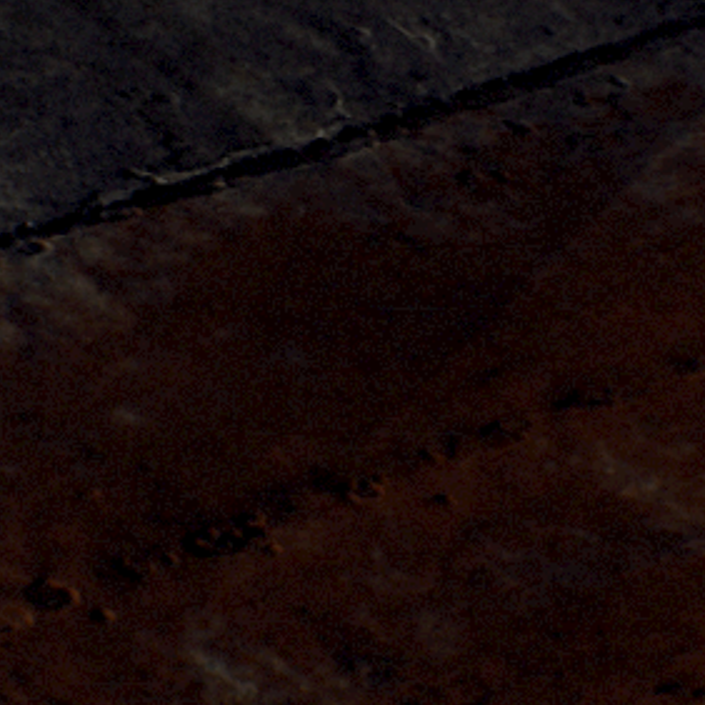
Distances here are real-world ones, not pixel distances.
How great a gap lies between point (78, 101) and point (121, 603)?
0.40 metres

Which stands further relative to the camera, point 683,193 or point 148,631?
point 148,631

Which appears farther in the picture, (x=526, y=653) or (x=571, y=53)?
(x=526, y=653)

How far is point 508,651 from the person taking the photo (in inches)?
27.7

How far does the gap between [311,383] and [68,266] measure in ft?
0.71

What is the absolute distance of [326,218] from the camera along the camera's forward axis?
2.14 ft

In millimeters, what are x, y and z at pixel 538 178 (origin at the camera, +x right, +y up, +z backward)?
(157, 148, -648)

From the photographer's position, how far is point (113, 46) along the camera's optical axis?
0.63 metres

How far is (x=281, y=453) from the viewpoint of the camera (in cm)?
68

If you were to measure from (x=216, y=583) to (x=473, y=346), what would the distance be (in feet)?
0.91

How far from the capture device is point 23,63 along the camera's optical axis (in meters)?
0.64

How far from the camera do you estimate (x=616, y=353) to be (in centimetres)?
67

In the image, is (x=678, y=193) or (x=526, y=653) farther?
(x=526, y=653)

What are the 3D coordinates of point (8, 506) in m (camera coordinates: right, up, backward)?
(-0.27, -0.11, -0.69)

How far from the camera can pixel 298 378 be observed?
2.20 ft

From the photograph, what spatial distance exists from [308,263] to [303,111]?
0.41ft

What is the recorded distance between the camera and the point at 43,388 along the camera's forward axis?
67cm

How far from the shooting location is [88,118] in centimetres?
64

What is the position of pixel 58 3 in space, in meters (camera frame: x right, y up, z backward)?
(-0.24, 0.29, -0.63)

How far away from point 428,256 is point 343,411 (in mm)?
143

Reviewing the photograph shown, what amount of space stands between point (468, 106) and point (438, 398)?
0.80ft
